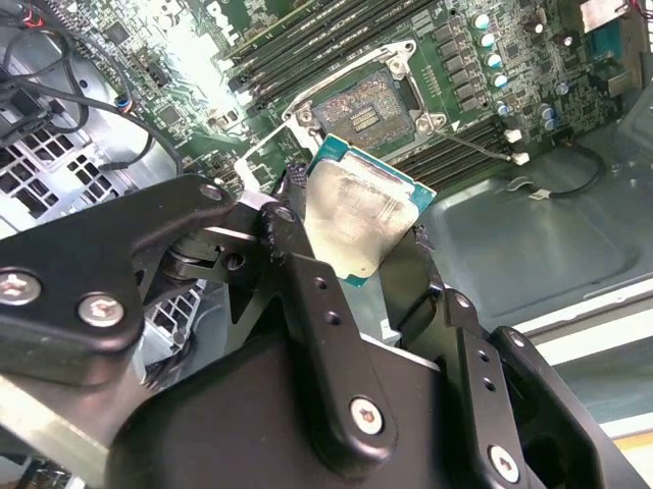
Q: How far is it from the point at 403,16 over to the point at 650,211 (cm)? No need to be exact.
A: I get 18 centimetres.
Q: Using depth, how far is the point at 475,76 from the point at 88,168 (cm)? No need to be exact.
A: Around 30 centimetres, point to point.
Q: Checking: how far is the point at 475,76 from my camera right now (cm)? No need to be exact.
A: The camera is 27 centimetres from the point at 475,76.
